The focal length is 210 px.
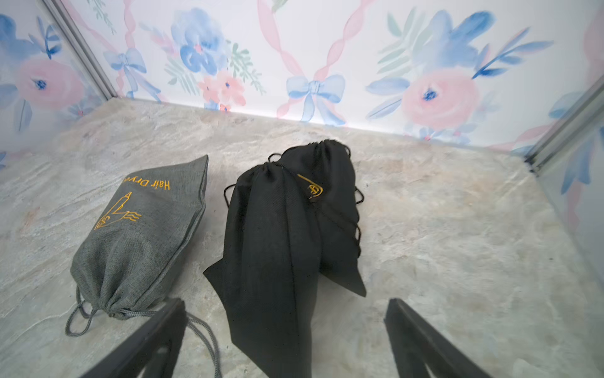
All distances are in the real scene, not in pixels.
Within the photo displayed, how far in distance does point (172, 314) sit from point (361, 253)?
0.33 metres

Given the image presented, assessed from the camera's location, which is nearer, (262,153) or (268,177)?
(268,177)

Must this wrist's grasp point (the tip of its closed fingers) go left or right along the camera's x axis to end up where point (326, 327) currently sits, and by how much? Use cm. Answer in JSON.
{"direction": "right", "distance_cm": 5.2}

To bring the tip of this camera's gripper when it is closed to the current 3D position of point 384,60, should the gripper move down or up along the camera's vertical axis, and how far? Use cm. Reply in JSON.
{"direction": "up", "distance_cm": 29.1}

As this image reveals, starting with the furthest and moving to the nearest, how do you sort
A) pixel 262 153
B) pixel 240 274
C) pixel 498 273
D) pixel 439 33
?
1. pixel 262 153
2. pixel 439 33
3. pixel 498 273
4. pixel 240 274

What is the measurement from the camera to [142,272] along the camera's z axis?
0.911ft

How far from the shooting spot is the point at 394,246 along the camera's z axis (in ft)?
1.20

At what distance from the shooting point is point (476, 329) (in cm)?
28.7

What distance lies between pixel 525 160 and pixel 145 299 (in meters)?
0.79

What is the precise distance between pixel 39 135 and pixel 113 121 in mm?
171

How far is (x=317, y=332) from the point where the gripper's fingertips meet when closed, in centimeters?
24.0

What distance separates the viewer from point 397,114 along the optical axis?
1.578 feet

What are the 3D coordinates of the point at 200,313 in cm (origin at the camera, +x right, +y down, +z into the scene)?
(-12.8, 16.9, 30.9)

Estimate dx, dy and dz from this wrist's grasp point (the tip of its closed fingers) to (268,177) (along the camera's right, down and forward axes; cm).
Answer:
(-2.8, -6.5, 18.9)

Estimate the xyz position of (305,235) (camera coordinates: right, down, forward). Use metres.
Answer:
(0.020, 0.051, 0.251)

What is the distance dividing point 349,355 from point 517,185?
49.5cm

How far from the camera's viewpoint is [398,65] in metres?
0.42

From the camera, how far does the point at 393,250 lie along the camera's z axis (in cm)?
36.2

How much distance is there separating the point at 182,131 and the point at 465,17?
65.0 centimetres

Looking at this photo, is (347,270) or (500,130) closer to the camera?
(347,270)

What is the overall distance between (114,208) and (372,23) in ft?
1.75

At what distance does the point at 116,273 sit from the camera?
283mm

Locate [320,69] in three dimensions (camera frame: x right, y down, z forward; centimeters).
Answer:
(6.9, -24.6, 46.7)

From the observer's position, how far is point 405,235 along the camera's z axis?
1.240 feet

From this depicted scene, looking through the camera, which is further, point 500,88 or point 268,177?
point 500,88

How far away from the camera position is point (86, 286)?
28.9cm

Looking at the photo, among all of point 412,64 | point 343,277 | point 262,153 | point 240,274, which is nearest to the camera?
point 240,274
